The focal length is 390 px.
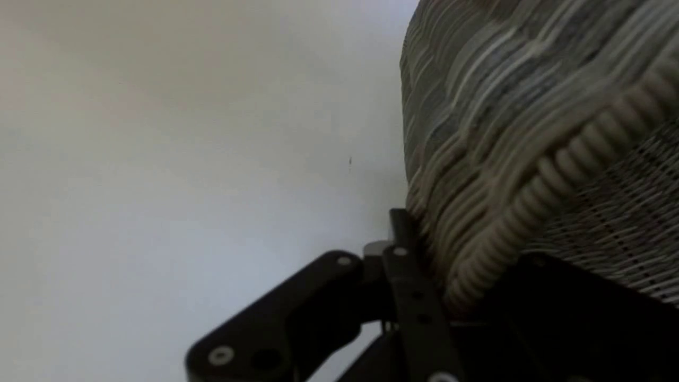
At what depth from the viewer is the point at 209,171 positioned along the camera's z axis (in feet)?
1.87

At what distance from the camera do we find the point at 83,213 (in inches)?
18.64

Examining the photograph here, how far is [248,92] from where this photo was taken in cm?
67.3

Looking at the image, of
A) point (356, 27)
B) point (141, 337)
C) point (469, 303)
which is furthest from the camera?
point (356, 27)

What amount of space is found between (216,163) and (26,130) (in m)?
0.23

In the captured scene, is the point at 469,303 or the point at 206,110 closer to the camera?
the point at 469,303

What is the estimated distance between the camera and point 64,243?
45.0 centimetres

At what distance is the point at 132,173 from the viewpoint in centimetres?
52.0

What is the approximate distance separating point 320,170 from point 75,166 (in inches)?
13.80

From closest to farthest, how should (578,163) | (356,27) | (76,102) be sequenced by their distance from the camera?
(578,163) < (76,102) < (356,27)

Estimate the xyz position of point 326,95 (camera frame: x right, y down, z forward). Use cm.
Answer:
(-3.0, -19.2, 76.4)

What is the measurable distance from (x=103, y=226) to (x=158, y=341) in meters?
0.16

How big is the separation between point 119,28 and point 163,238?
358 mm

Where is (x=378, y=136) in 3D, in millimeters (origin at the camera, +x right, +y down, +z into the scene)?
(74, -113, 781)

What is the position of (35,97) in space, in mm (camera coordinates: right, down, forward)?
(-401, -125, 510)

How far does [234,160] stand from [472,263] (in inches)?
21.21

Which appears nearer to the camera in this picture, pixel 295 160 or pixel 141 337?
pixel 141 337

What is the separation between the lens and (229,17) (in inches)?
28.85

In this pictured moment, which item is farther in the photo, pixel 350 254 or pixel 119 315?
pixel 119 315

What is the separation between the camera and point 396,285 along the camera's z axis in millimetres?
101

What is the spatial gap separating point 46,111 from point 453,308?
1.947 feet

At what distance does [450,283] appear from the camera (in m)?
0.11

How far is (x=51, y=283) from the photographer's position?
42.6 centimetres
